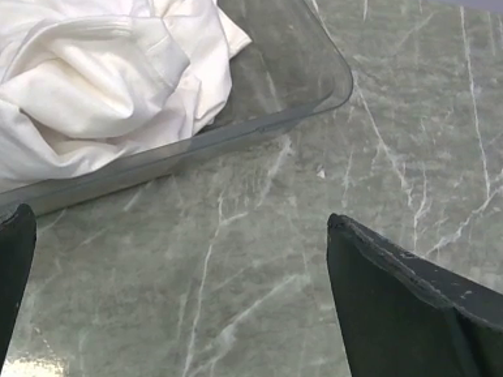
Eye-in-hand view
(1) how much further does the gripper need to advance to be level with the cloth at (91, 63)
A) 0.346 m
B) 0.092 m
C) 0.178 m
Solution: C)
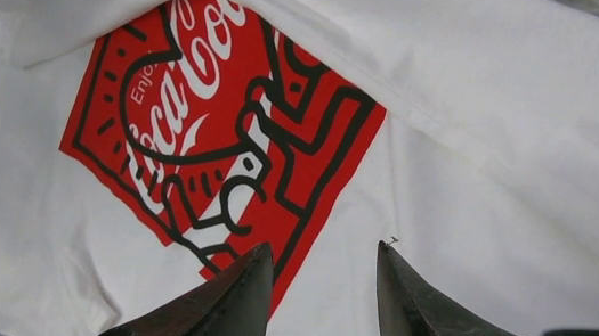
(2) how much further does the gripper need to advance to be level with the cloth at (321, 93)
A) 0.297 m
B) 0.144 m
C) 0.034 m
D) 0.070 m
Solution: B)
